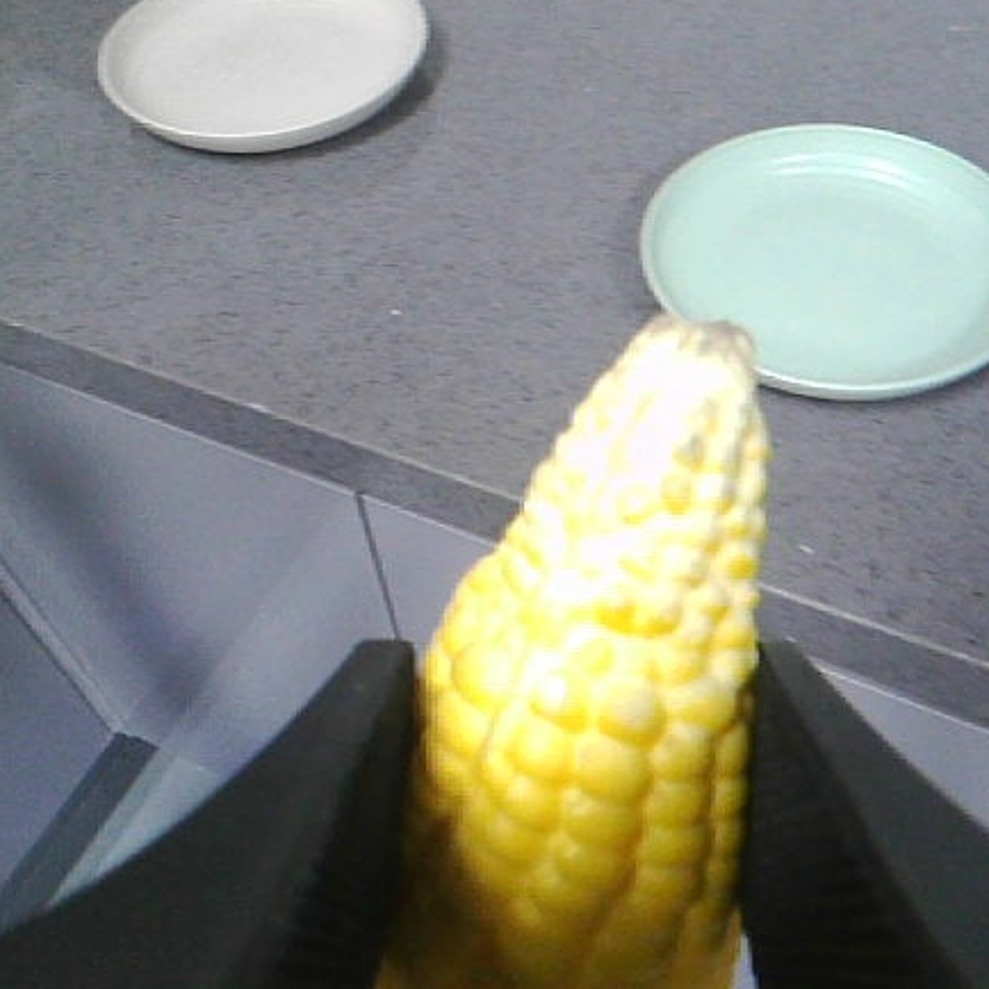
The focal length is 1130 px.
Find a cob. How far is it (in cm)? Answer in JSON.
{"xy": [573, 830], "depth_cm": 10.0}
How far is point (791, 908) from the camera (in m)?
0.10
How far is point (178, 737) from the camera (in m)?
1.10
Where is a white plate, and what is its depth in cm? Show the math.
Pixel: (265, 55)
Endpoints: (103, 87), (424, 23)
Apparent size = √((424 - 103)² + (87 - 23)²) = 327 px
True size ≈ 20.6 cm
Depth = focal length × true size / apparent size = 1130 × 20.6 / 327 = 71.2 cm
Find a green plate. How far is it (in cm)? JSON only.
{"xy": [883, 267], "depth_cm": 60.8}
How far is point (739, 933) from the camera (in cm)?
11.3
